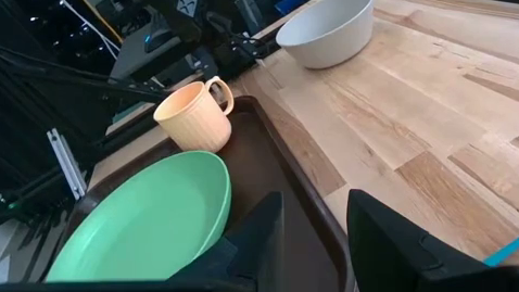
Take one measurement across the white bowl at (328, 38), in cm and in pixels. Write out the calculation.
True size ≈ 13.7 cm
Edges: (289, 52), (371, 11)
Size in the image = sqrt((371 - 289)^2 + (52 - 11)^2) = 92 px
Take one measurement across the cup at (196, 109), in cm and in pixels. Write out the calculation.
True size ≈ 11.3 cm
Edges: (178, 89), (226, 141)
Size in the image = sqrt((226 - 178)^2 + (141 - 89)^2) = 71 px
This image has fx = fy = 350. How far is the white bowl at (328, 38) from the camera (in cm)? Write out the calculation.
Distance = focal length * true size / size in the image = 350 * 13.7 / 92 = 52.1 cm
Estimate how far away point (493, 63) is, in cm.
39.2
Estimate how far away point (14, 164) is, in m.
0.778
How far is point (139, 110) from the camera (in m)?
0.853
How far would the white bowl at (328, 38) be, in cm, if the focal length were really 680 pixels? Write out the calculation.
Distance = focal length * true size / size in the image = 680 * 13.7 / 92 = 101.3 cm
